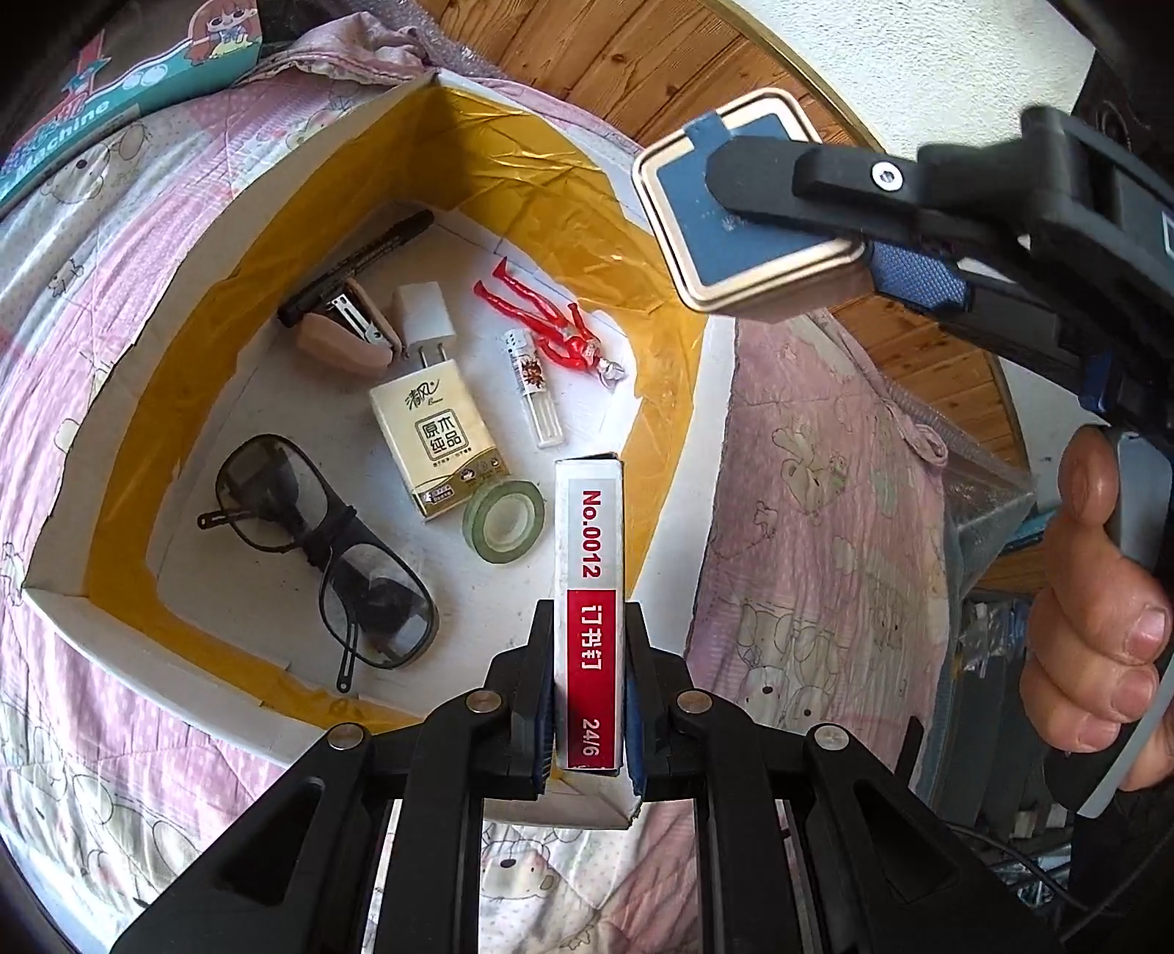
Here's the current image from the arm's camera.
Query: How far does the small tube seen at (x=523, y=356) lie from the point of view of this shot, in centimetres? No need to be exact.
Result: 28 cm
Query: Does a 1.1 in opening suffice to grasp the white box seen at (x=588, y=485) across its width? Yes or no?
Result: yes
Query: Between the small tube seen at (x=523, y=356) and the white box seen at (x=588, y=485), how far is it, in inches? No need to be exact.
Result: 8 in
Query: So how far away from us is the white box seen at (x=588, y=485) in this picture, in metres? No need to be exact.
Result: 0.09 m
